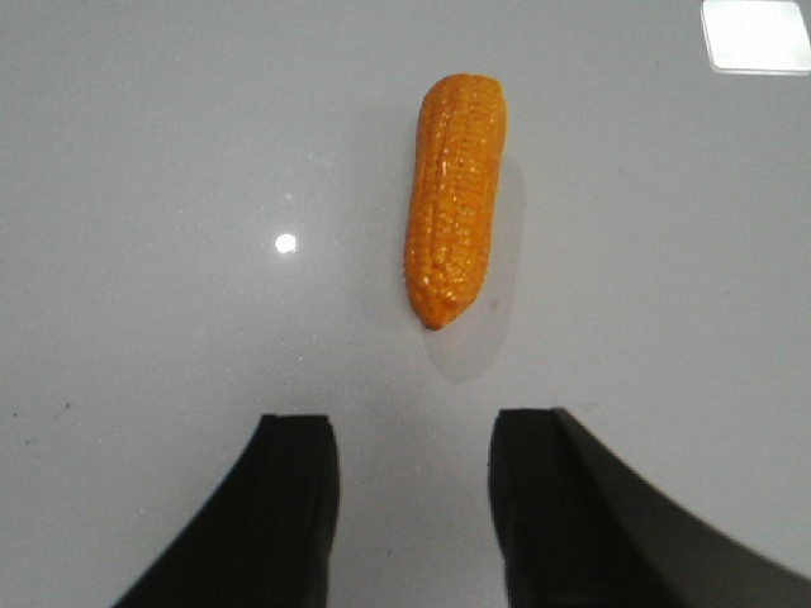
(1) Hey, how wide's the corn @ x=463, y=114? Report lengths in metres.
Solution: 0.037 m
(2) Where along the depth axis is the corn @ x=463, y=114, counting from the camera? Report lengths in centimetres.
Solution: 29.6 cm
